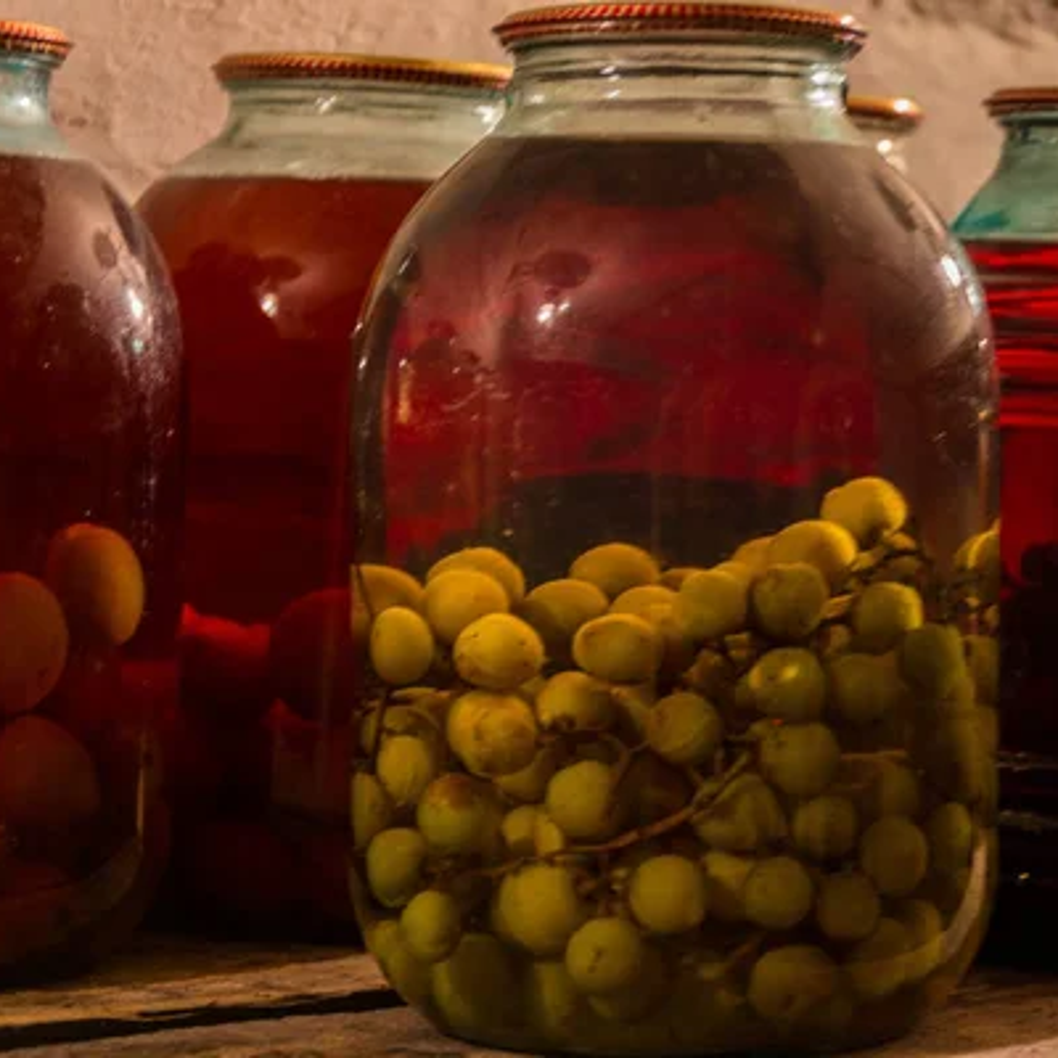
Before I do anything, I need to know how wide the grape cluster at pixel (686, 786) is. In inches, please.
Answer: 5.9
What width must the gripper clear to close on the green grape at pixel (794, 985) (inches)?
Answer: 0.7
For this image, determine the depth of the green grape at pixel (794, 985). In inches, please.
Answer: 37.7
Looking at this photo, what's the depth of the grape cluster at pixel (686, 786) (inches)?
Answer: 37.6
